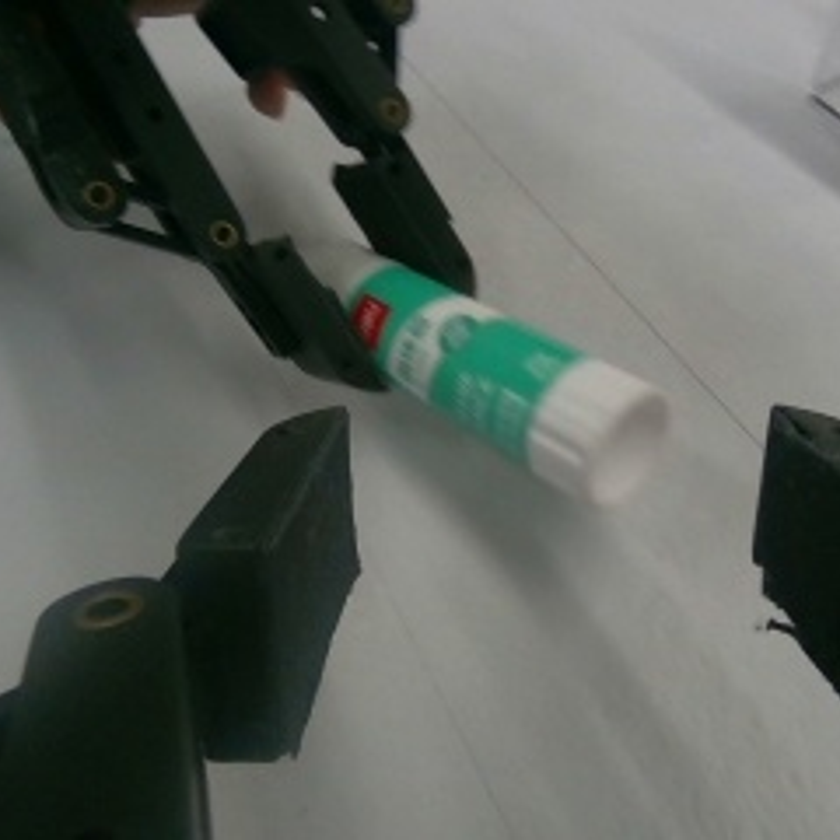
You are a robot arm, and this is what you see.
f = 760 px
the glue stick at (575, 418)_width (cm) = 2.2
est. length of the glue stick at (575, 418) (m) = 0.073
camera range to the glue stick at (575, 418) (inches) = 5.3
